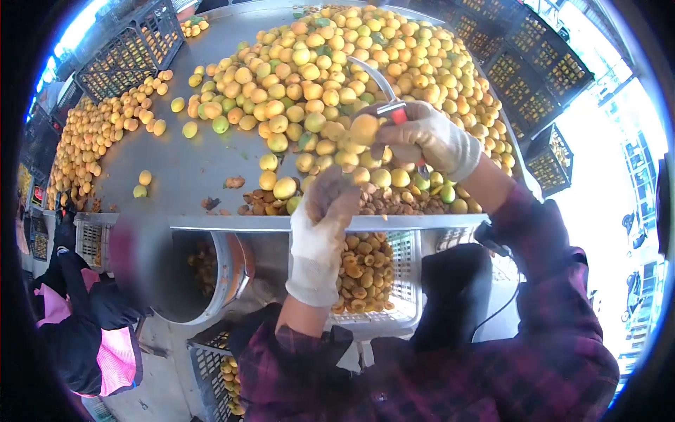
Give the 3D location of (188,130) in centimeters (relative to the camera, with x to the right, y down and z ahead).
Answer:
(-39.3, -19.3, 41.2)

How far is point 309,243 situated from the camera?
22.0 cm

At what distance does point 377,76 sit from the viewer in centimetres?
20.9

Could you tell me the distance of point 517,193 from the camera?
0.207 m

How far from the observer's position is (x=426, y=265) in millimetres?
573

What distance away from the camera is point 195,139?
0.436 metres

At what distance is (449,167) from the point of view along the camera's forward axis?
24.9cm

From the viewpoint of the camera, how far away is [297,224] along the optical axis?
0.790ft

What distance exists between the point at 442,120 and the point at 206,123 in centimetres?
55.4

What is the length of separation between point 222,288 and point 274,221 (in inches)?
8.90

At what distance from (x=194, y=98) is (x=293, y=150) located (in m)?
0.346

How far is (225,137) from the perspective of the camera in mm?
450

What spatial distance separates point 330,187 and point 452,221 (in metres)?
0.289

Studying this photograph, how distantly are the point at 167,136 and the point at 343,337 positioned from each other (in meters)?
0.654

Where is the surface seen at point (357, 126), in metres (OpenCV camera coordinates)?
(0.015, -0.099, 0.250)

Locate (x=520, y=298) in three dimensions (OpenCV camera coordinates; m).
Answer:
(0.251, 0.130, 0.210)

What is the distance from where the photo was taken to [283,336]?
0.695 feet
